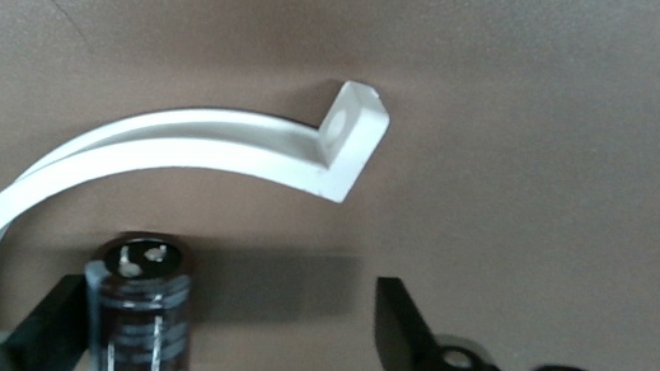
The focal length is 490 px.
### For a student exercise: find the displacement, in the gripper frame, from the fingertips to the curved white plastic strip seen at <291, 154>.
Right by 0.017 meters, up by 0.057 meters and back by 0.037 meters.

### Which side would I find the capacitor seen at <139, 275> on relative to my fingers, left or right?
Left.

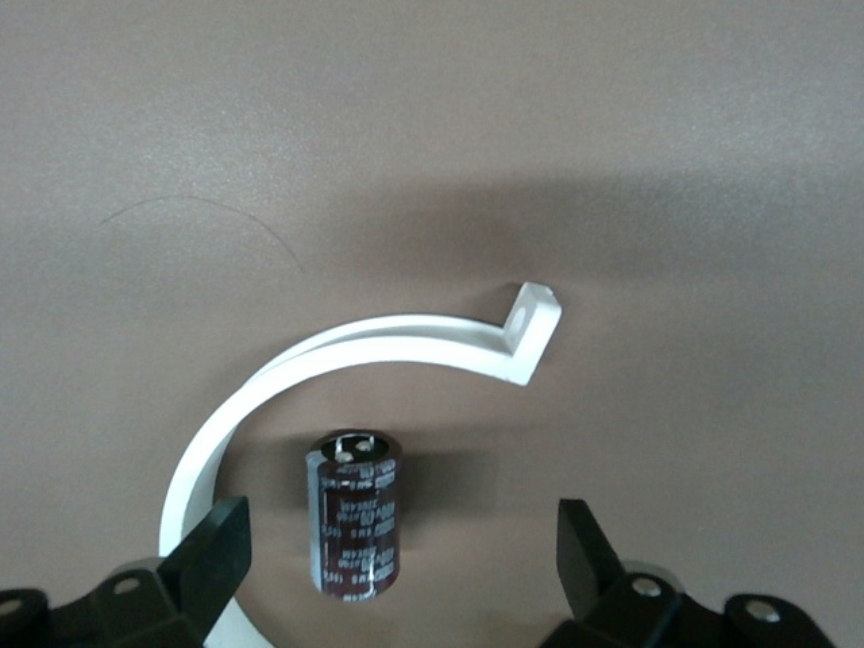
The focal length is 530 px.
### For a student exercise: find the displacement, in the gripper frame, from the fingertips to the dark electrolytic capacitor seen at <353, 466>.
Left by 0.015 meters, up by 0.022 meters and back by 0.006 meters.

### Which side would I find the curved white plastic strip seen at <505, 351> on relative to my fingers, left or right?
Right.

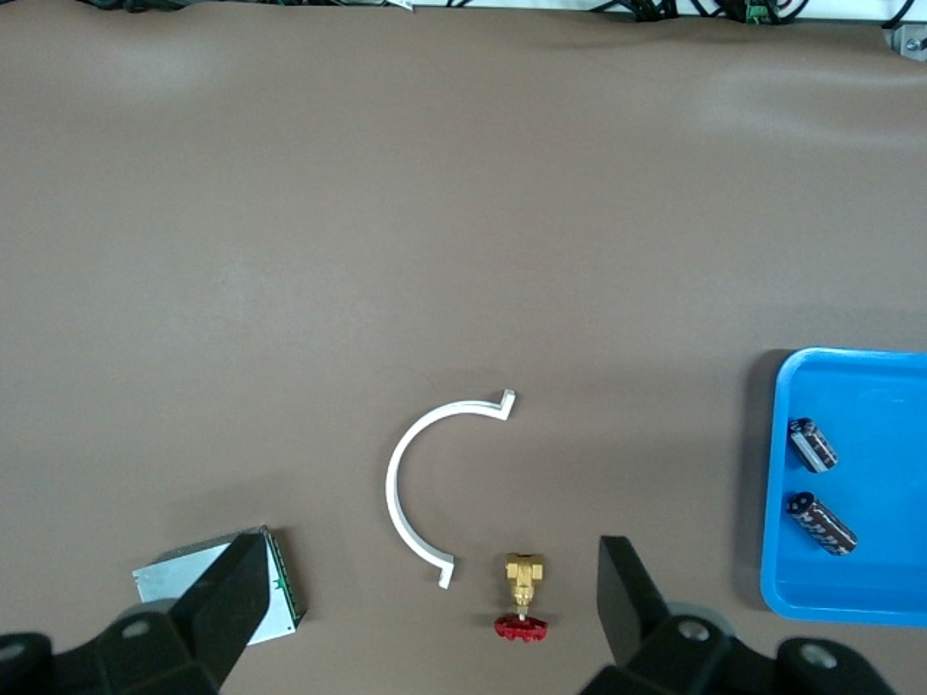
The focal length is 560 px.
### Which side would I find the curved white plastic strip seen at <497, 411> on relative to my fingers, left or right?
Right.

